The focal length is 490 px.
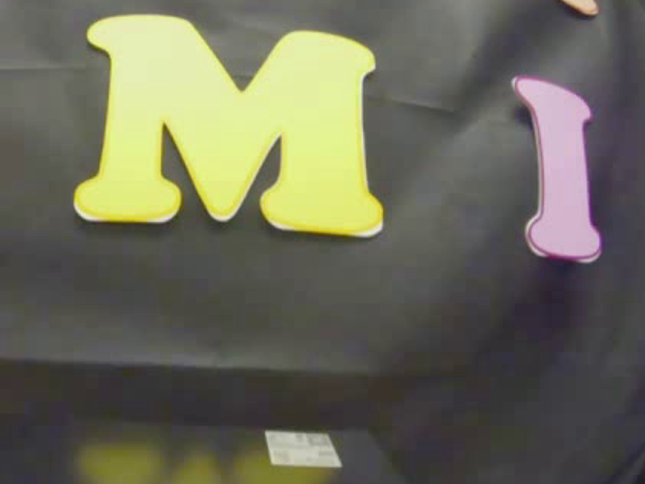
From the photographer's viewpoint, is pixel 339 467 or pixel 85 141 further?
pixel 85 141

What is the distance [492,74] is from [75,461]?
2.484 feet

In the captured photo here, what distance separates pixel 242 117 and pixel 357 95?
15.7cm

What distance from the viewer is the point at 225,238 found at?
558 millimetres

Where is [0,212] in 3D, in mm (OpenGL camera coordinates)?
(-350, 55, -470)

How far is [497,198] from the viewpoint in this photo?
661 millimetres

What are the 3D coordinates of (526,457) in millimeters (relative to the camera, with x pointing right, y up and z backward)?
(363, -358, -686)

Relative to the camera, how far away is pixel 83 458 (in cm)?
25.1

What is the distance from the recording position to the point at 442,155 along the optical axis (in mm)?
648

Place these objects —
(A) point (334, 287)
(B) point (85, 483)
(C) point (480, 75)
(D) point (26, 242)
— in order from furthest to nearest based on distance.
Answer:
1. (C) point (480, 75)
2. (A) point (334, 287)
3. (D) point (26, 242)
4. (B) point (85, 483)

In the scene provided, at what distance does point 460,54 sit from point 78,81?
524 millimetres

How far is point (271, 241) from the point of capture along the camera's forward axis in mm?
575

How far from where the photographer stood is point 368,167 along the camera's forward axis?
619mm

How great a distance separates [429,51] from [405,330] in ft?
1.472

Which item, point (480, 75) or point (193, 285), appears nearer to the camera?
point (193, 285)

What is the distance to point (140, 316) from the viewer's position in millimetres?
516

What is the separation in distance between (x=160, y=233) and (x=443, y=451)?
0.512 meters

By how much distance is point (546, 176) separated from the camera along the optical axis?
0.678 meters

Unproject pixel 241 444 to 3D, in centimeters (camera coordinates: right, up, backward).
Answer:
(-5.1, -15.9, -30.9)

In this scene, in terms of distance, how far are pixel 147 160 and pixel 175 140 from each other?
0.042m

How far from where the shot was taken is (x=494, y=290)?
65.6 cm

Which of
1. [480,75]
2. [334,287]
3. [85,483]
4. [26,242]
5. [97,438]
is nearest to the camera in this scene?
[85,483]
